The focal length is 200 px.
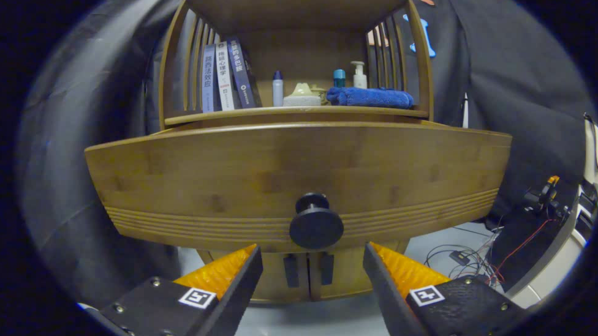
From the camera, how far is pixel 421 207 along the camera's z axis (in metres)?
0.160

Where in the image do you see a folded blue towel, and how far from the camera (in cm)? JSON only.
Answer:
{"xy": [370, 97], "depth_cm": 37.9}

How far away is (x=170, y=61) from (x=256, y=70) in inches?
13.98

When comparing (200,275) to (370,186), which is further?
(370,186)

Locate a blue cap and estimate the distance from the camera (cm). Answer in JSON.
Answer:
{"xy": [277, 76], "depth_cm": 54.5}

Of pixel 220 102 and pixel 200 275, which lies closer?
pixel 200 275

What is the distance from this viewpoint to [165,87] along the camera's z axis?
0.309m

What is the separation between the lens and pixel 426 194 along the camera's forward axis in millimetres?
156

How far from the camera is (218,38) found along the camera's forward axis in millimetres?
531

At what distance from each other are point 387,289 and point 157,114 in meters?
0.875

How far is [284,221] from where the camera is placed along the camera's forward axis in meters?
0.156

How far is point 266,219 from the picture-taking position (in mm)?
155

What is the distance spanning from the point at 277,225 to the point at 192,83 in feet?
1.533

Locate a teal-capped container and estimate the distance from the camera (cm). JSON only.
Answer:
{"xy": [339, 78], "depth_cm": 54.4}

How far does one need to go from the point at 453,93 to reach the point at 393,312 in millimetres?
1156

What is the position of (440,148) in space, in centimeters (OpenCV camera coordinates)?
(12.2, -2.1, 14.2)

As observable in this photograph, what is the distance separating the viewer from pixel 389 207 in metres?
0.158

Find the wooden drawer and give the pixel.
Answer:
(212, 180)

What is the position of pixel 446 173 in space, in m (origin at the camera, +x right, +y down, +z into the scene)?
(0.138, 0.005, 0.151)

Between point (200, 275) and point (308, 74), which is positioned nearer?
point (200, 275)

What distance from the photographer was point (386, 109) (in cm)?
35.0
